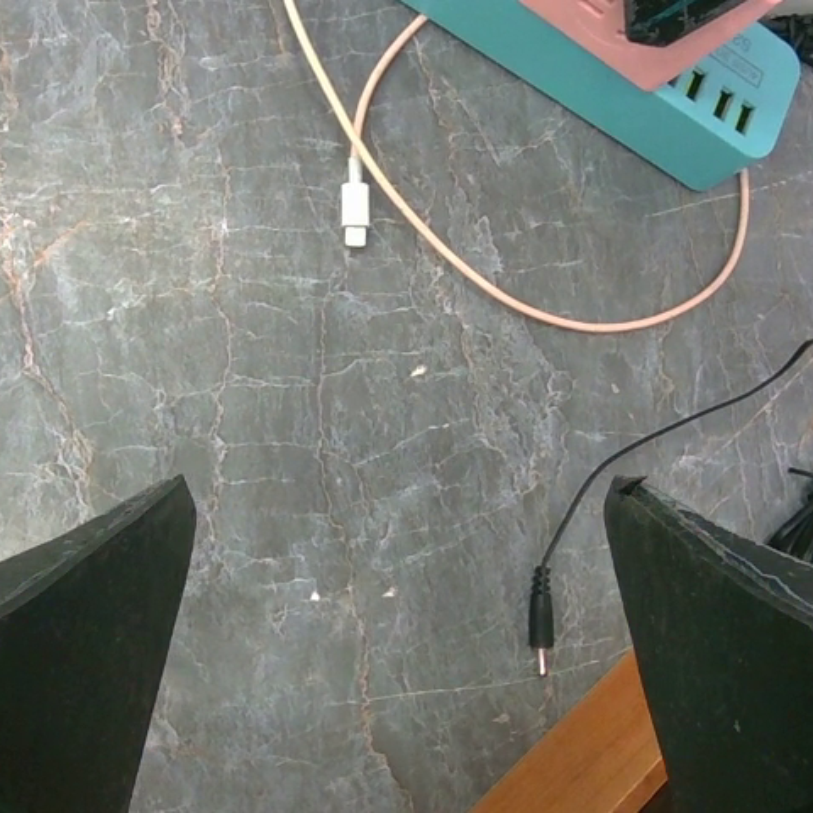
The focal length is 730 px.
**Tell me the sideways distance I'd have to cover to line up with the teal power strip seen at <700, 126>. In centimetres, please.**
Best guess: 10.3 centimetres right.

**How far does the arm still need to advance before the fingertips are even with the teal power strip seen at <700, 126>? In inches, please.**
6.0 inches ahead.

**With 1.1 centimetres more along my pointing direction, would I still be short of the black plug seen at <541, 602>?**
Yes.

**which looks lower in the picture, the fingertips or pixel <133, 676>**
Pixel <133, 676> is lower in the picture.

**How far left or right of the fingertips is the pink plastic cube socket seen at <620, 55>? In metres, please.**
Best guess: 0.070 metres right.

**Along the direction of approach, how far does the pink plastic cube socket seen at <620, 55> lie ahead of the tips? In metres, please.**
0.151 metres ahead.

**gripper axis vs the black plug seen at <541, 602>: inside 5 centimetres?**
No.

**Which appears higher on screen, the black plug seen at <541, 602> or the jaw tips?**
In the frame, the jaw tips appear higher than the black plug seen at <541, 602>.

